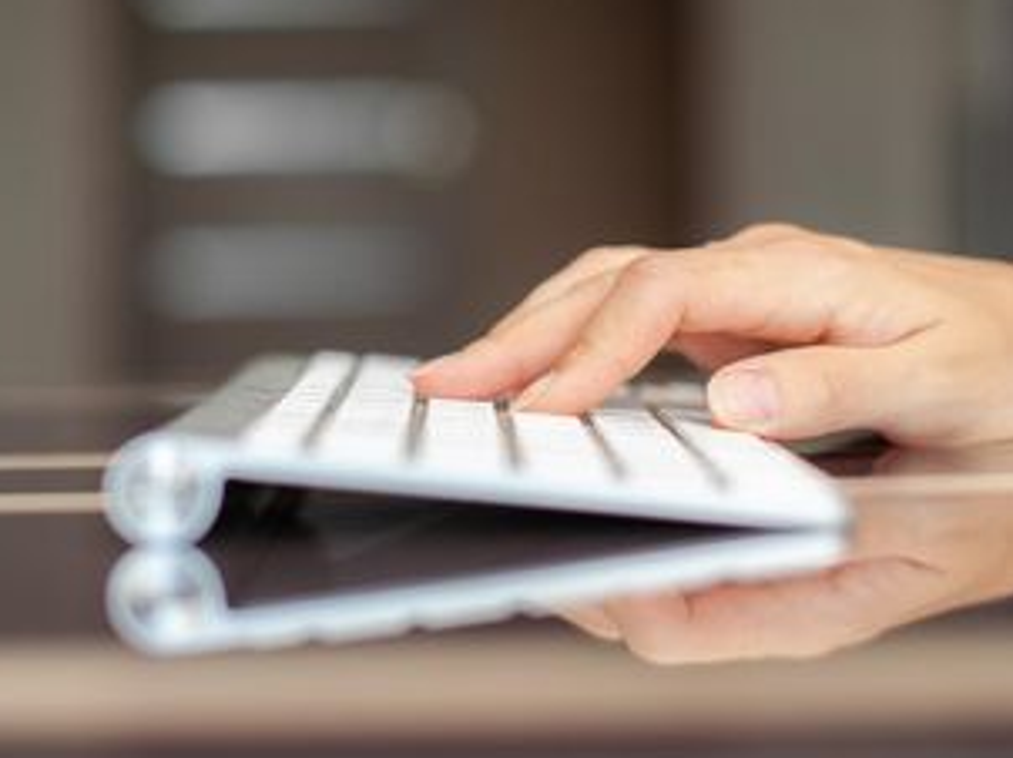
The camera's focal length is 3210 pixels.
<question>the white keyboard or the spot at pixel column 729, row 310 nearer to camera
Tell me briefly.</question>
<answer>Going with the white keyboard.</answer>
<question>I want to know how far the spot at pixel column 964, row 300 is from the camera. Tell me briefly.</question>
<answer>Maybe 687 mm.</answer>
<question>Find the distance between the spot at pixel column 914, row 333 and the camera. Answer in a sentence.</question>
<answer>It's about 677 mm away.</answer>
